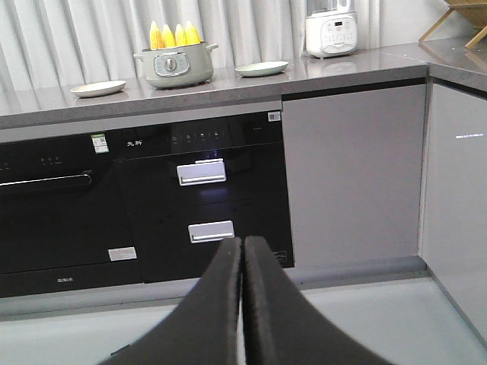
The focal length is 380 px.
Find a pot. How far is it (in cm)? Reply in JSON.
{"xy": [183, 65], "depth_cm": 126.3}
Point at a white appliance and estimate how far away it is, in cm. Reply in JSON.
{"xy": [332, 18], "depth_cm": 151.9}
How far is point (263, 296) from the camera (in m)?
0.08
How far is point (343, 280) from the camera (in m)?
1.51
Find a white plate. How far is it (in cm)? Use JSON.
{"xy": [105, 87], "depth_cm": 145.8}
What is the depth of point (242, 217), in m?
1.39
